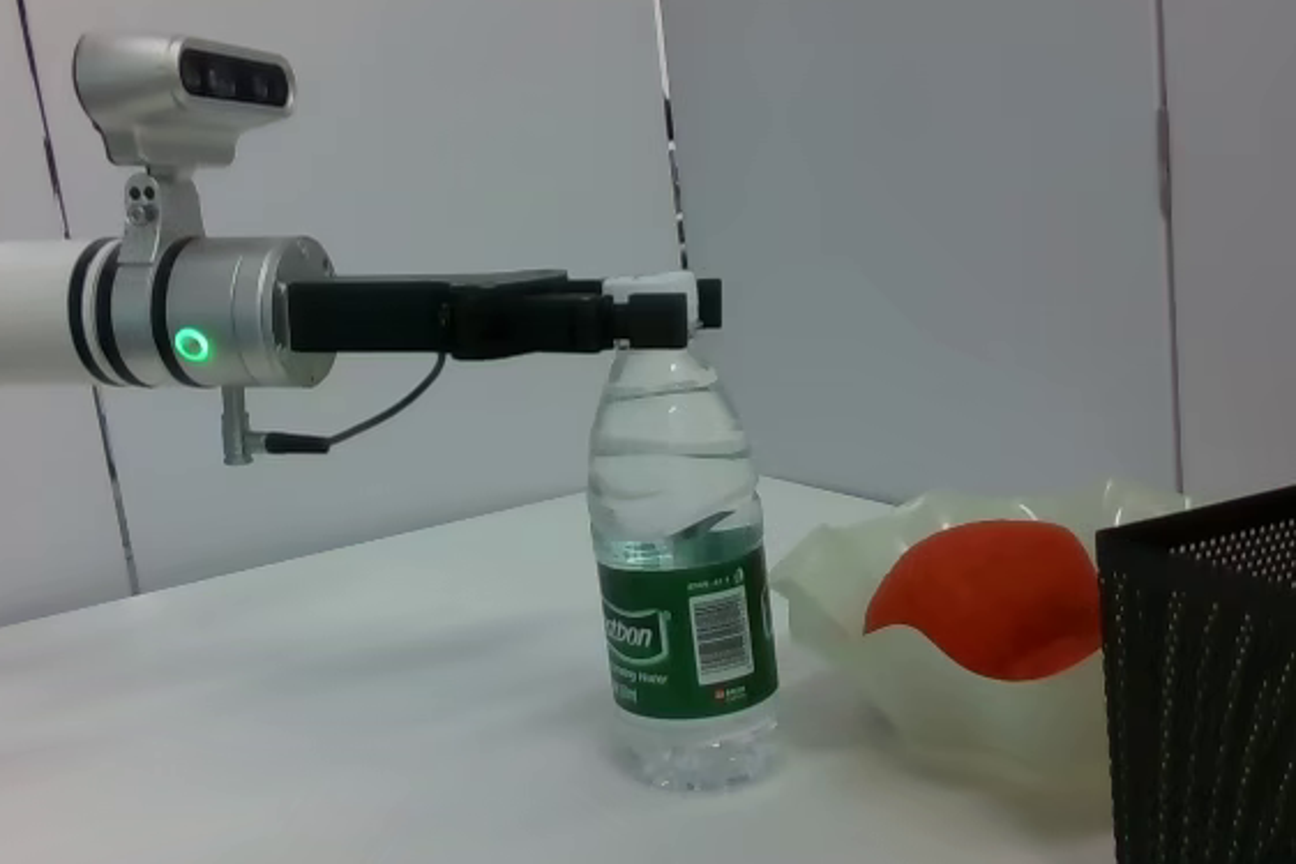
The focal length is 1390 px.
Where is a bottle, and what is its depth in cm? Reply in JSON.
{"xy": [674, 478], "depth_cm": 46.6}
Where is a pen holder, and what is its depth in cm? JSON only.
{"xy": [1195, 581], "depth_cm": 32.0}
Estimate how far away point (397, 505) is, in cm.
94.3
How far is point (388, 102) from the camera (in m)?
0.896
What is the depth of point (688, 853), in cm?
44.5
